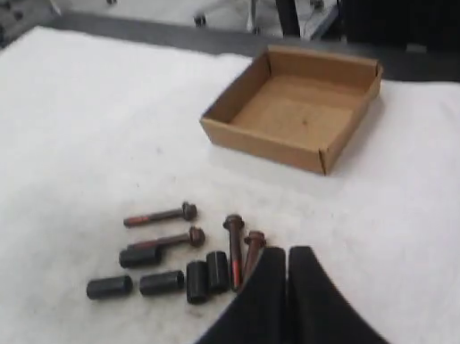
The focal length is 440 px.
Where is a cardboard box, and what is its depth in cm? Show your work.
Location: (292, 110)
Opposite edges: (231, 84), (360, 121)
Apparent span = sqrt((360 - 231)**2 + (121 - 84)**2) = 134 px
Actual span ~ 16.2 cm
Distance = focal length * actual span / apparent span = 440 * 16.2 / 134 = 53.2 cm
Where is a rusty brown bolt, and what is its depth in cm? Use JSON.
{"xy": [195, 236], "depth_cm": 39.9}
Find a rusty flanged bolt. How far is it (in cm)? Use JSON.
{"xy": [255, 239], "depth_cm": 38.7}
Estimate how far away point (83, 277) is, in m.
0.406
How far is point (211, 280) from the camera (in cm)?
36.6
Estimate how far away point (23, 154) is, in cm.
54.7
